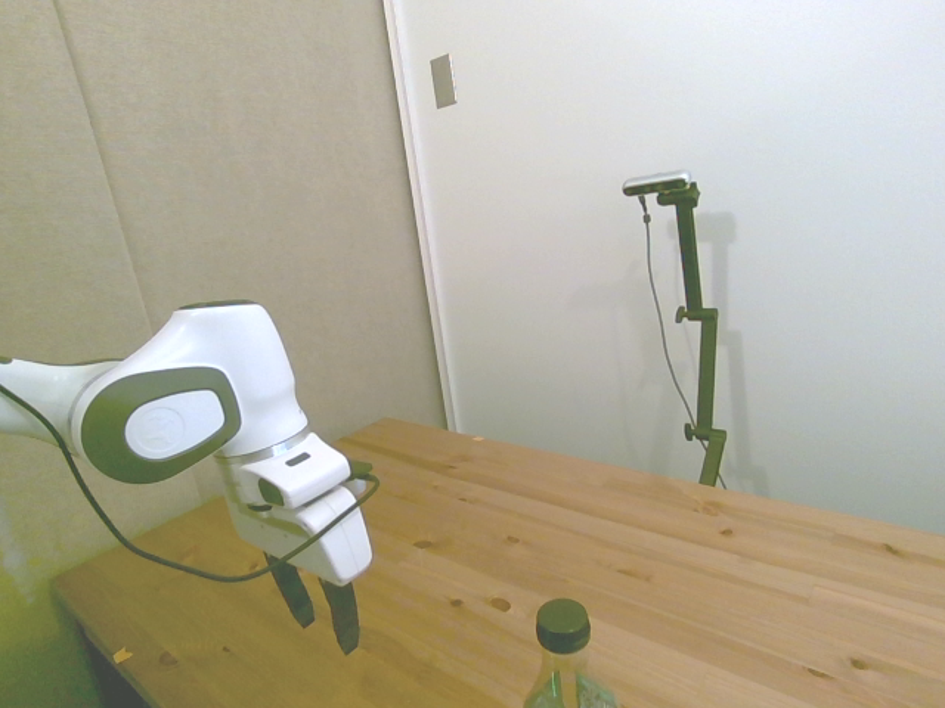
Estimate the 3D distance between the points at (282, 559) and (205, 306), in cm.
27.9
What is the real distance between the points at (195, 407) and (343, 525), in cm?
15.4
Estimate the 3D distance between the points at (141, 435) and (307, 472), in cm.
12.9
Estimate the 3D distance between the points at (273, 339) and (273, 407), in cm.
6.0
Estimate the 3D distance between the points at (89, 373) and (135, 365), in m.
0.083
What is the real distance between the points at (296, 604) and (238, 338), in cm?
30.2
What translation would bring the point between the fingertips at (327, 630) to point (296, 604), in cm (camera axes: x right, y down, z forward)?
-3.8, -1.9, 1.9
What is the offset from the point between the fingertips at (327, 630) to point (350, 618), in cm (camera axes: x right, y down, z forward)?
3.3, -3.1, -4.1
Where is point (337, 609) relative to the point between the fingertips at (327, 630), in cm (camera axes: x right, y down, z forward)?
2.4, -4.6, -5.5
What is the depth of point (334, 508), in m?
0.488
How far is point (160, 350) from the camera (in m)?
0.456
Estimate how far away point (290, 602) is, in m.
0.600
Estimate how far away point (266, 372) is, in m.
0.497
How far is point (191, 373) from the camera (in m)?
0.449
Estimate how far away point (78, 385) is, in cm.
47.7
